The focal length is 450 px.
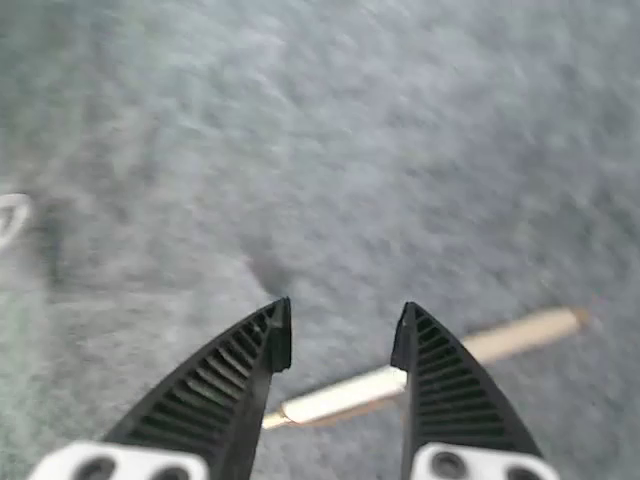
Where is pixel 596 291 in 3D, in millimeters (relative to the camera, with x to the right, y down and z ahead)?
(107, 20, 182)

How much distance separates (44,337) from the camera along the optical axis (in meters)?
0.226

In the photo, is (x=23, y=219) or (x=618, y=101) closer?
(x=618, y=101)

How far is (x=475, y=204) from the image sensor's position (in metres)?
0.192

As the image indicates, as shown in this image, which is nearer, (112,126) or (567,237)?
(567,237)

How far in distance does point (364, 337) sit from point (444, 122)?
10.0 cm

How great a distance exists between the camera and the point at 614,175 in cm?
18.2

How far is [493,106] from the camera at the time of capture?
19.1 cm

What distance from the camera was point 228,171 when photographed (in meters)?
0.211

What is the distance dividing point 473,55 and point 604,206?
8.2 centimetres

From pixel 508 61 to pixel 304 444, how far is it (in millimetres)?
189

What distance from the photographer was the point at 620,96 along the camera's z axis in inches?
7.17

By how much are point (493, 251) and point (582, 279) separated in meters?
0.036

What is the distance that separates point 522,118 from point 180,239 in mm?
161

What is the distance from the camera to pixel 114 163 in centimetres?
22.0

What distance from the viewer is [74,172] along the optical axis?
0.224m

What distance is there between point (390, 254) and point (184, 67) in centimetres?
13.1

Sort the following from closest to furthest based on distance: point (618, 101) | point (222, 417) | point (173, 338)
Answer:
point (222, 417) < point (618, 101) < point (173, 338)

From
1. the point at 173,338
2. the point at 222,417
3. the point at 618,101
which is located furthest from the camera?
the point at 173,338

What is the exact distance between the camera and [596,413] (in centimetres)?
18.2

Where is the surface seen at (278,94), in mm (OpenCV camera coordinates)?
(-24, -67, 207)

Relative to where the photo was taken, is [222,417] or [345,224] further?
[345,224]

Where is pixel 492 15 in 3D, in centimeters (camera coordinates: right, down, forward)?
(6.9, -9.6, 19.2)
